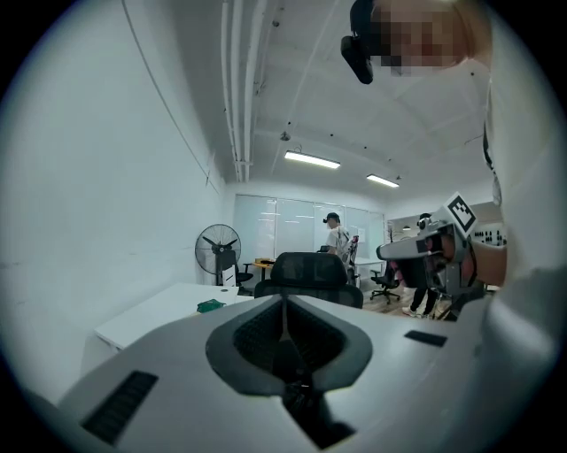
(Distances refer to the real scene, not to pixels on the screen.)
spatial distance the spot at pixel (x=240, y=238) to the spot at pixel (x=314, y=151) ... 3.05 m
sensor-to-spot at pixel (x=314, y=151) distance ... 3.29 m
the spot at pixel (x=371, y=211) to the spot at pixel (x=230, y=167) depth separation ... 1.01 m
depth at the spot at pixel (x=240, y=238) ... 3.39 m
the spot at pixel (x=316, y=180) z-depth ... 4.04 m
